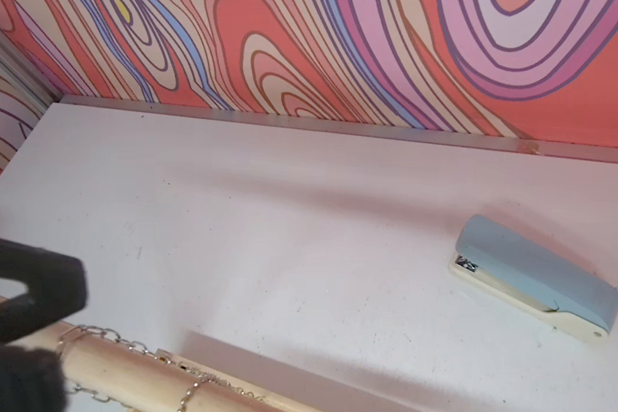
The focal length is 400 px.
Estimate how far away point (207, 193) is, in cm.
51.9
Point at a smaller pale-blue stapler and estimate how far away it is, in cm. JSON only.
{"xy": [514, 268], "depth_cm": 34.9}
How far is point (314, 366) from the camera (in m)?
0.400
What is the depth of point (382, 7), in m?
0.413
